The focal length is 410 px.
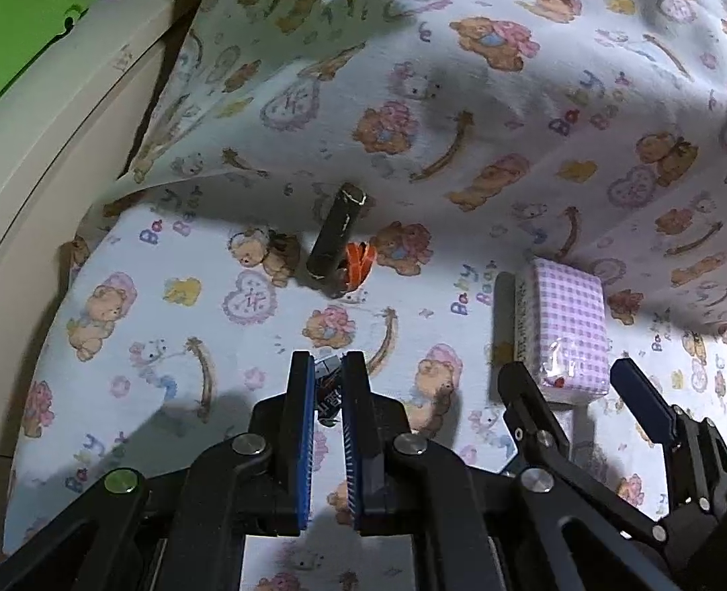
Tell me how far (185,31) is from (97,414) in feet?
1.120

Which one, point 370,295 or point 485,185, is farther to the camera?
point 370,295

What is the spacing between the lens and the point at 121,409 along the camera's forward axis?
0.160 metres

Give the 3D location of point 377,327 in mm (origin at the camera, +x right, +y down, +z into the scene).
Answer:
(7, 16, 205)

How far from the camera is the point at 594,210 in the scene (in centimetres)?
18.4

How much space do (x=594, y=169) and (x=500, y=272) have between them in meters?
0.086

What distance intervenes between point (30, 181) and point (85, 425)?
15.6 centimetres

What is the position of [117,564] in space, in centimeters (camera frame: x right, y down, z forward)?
(-3.6, 4.3, 4.5)

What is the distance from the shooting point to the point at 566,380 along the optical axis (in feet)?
0.606

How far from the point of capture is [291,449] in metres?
0.079

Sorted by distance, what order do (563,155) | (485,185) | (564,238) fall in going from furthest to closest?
(564,238)
(485,185)
(563,155)

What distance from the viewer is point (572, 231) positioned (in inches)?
7.88

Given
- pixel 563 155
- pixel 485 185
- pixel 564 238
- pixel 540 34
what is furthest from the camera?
pixel 564 238

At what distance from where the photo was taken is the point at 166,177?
0.173 meters

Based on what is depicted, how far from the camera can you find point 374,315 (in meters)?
0.208

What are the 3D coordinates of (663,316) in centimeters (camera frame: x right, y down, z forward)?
(23.0, 2.2, 25.5)

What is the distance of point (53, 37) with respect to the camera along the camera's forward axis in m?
0.199

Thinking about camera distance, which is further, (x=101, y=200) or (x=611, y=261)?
(x=611, y=261)

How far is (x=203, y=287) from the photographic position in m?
0.192

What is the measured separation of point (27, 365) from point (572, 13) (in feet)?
1.339

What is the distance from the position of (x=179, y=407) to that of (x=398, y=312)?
116 millimetres

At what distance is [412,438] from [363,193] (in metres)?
0.124

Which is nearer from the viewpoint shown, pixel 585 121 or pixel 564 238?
pixel 585 121
